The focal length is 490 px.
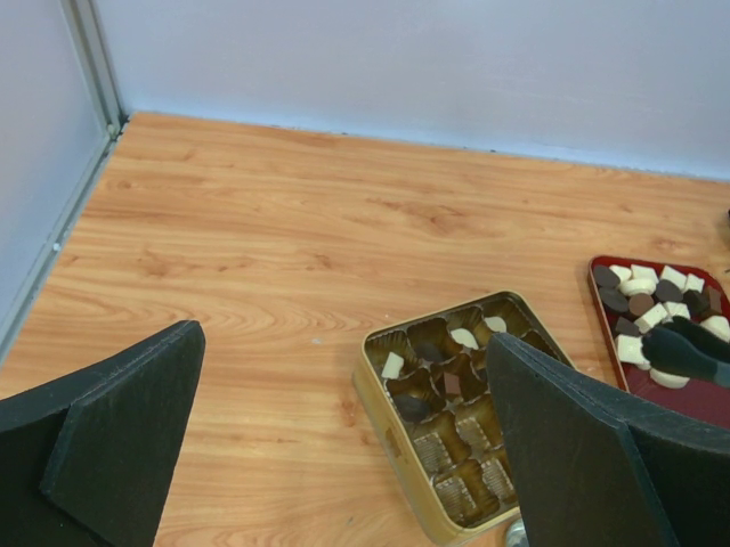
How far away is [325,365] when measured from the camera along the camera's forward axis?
0.48 metres

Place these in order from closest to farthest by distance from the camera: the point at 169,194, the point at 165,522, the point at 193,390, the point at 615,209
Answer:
the point at 193,390
the point at 165,522
the point at 169,194
the point at 615,209

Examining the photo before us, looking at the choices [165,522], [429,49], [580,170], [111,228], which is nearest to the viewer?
[165,522]

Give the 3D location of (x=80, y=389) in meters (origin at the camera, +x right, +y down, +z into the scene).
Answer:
(-0.053, 0.021, 0.088)

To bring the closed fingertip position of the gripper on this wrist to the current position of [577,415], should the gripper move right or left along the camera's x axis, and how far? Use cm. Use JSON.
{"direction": "right", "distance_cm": 4.5}

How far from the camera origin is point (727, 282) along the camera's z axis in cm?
63.8

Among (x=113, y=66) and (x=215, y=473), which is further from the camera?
(x=113, y=66)

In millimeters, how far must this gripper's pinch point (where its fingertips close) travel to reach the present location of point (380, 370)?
314

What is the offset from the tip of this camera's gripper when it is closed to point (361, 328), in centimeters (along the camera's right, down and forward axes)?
(0.2, 3.8, 36.7)

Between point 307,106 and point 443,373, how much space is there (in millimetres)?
442

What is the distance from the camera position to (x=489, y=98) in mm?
696

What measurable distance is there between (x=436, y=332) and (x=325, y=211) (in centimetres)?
22.7

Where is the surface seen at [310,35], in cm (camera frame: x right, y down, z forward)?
(-7.0, -30.4, 62.7)

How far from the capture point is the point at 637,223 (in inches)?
27.04

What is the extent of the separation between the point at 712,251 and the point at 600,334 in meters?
0.25

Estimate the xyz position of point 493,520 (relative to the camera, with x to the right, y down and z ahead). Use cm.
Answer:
(9.4, 18.1, 36.1)

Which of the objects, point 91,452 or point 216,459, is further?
point 216,459

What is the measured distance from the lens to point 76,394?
0.09 m

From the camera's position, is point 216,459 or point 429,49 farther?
point 429,49

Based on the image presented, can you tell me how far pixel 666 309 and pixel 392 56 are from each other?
0.45 metres

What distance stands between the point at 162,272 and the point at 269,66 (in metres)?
0.32

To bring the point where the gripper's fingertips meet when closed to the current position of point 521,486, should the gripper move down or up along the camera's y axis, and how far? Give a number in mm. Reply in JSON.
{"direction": "down", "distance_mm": 31}

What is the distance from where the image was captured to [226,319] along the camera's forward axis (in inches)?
19.63

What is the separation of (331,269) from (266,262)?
0.07 meters

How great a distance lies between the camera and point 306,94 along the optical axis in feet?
2.25

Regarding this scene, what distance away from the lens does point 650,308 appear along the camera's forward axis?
0.56 m

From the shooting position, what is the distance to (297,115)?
713mm
